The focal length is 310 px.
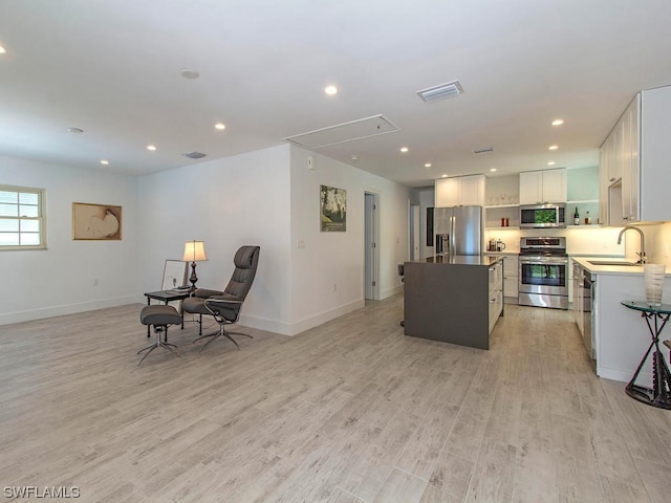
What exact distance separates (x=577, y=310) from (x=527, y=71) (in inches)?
134

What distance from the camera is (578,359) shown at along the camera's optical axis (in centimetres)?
328

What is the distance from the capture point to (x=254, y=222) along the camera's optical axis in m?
4.59

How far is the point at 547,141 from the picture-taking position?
4117 millimetres

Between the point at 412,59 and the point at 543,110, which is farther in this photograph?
the point at 543,110

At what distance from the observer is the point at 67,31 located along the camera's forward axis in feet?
6.29

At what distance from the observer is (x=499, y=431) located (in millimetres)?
2092

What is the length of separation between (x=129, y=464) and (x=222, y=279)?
11.0 feet

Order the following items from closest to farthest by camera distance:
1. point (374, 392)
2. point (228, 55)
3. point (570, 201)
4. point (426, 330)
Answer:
point (228, 55)
point (374, 392)
point (426, 330)
point (570, 201)

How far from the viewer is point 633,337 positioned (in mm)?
2777

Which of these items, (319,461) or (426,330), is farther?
(426,330)

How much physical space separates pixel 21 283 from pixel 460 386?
6663 millimetres

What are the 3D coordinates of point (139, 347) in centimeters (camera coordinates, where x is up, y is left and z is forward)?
(-117, 239, 381)

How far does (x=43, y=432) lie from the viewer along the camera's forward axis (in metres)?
2.12

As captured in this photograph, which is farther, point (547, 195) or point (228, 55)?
point (547, 195)

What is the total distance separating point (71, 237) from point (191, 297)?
10.8 ft

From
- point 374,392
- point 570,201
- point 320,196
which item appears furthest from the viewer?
point 570,201

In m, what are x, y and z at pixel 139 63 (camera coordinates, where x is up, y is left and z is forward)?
(1.37, 1.42, 2.26)

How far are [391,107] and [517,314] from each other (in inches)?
164

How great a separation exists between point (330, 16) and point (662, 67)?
2569 mm

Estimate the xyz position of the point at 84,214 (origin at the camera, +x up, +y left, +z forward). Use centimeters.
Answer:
(69, 468, 580)

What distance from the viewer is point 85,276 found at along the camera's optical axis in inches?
229

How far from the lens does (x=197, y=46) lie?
206cm
